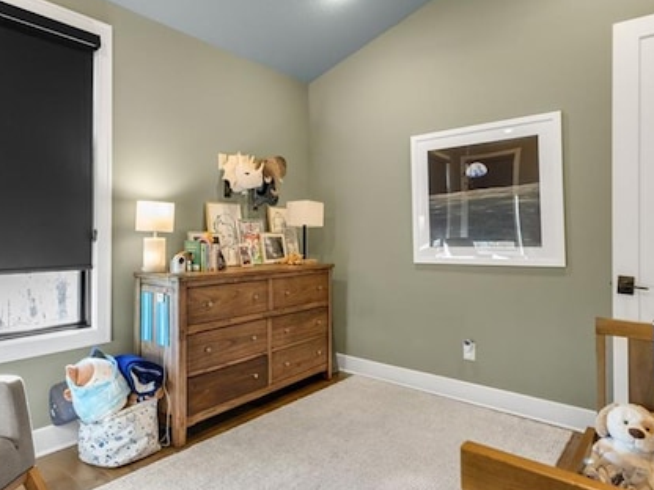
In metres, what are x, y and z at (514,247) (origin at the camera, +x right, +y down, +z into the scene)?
(1.17, 0.02, 2.96)

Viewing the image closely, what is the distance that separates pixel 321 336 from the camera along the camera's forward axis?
339 cm

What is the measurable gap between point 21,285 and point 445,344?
8.99ft

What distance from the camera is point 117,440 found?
2028mm

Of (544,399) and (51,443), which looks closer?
(51,443)

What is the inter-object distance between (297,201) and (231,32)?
4.38ft

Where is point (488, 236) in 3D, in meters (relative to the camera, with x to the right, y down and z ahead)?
(1.04, -0.06, 3.04)

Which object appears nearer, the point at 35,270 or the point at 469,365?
the point at 35,270

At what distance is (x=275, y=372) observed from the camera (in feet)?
9.72

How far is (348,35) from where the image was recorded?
134 inches

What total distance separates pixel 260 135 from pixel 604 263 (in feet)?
8.06

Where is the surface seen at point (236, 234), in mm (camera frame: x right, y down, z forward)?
(-695, -76, 3190)

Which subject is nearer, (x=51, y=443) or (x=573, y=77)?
(x=51, y=443)

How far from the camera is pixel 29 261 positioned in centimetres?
206

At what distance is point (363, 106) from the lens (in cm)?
356

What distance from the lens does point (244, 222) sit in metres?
3.30

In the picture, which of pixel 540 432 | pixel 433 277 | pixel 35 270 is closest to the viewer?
pixel 35 270

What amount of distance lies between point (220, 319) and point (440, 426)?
146 cm

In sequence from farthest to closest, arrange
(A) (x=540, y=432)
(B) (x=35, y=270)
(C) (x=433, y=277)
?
(C) (x=433, y=277)
(A) (x=540, y=432)
(B) (x=35, y=270)

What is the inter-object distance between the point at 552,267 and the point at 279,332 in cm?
177

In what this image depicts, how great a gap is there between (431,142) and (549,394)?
1.81m

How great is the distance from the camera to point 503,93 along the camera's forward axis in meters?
2.99

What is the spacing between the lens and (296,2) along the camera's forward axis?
292cm
